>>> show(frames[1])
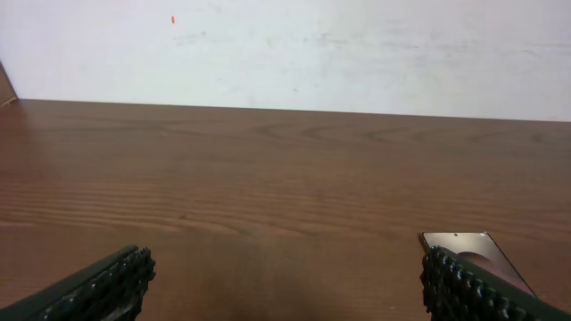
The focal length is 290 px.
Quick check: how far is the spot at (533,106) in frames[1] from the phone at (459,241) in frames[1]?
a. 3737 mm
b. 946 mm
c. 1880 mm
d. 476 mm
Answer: d
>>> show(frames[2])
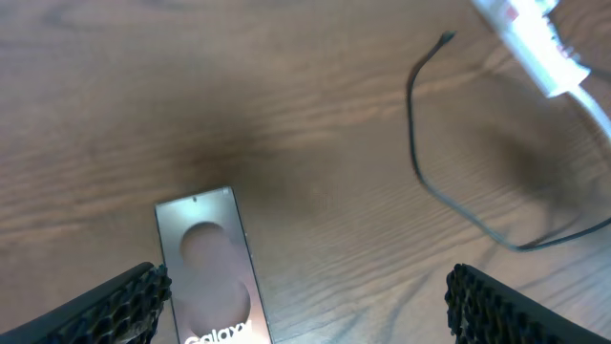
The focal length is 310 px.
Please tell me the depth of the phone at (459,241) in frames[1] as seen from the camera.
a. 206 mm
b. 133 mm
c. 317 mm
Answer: c
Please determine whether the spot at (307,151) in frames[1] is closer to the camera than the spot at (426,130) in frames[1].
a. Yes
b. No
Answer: a
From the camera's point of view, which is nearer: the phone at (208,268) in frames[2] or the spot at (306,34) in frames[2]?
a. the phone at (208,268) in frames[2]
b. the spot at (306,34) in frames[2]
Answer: a
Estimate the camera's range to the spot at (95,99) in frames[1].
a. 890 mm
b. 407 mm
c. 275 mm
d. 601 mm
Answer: d
